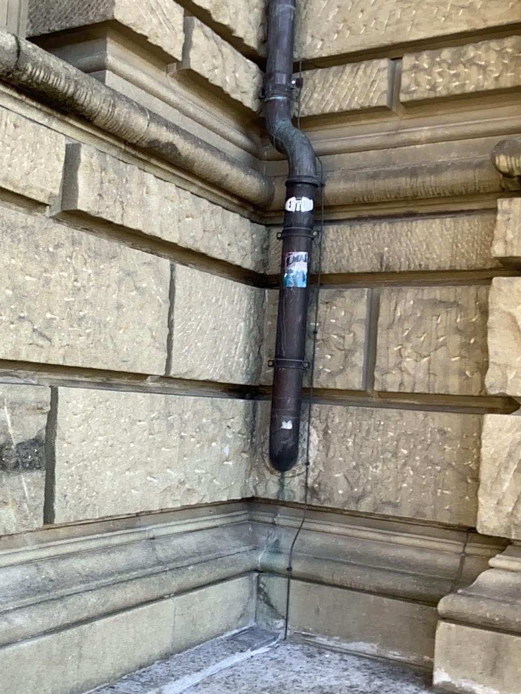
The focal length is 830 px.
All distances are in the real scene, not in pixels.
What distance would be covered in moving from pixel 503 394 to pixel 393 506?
2.27ft

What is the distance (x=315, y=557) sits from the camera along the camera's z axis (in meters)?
3.46

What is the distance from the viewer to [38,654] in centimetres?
242

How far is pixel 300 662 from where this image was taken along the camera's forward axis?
3035 mm

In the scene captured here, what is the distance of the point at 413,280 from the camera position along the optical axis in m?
3.43

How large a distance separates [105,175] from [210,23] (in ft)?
3.49

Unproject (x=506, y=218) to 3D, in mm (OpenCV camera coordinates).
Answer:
(915, -477, 3086)

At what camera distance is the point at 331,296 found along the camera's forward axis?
11.9 ft

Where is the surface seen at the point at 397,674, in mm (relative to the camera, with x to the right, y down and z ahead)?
(509, 1215, 3016)

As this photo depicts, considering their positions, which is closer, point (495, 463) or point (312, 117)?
point (495, 463)

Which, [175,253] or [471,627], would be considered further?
[175,253]

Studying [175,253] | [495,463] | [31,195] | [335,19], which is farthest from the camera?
[335,19]

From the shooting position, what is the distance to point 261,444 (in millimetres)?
3674

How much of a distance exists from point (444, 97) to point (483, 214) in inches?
23.2

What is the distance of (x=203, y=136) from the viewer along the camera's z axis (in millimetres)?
3375

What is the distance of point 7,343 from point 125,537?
0.93 metres

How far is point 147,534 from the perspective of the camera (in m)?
3.09

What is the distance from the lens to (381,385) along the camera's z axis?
345cm

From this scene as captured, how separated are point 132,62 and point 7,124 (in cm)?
88

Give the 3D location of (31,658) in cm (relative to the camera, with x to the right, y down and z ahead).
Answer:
(-67, 92, 239)

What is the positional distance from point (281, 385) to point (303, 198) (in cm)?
85

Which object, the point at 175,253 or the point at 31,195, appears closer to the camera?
the point at 31,195

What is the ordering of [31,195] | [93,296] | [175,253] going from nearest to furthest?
1. [31,195]
2. [93,296]
3. [175,253]
